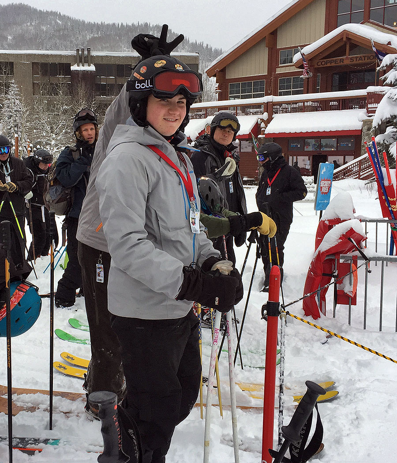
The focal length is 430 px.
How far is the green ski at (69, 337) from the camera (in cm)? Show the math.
Edge pixels: (54, 332), (89, 344)
Actual span ≈ 37.3 cm
Apparent span = √((89 - 54)² + (344 - 332)²) = 37 px
Depth = focal length × actual span / apparent span = 430 × 37.3 / 37 = 433.5 cm
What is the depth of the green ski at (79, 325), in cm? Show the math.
Edge pixels: (68, 320), (89, 328)
Actual span ≈ 24.8 cm
Apparent span = √((89 - 68)² + (328 - 320)²) = 22 px
Depth = focal length × actual span / apparent span = 430 × 24.8 / 22 = 484.7 cm
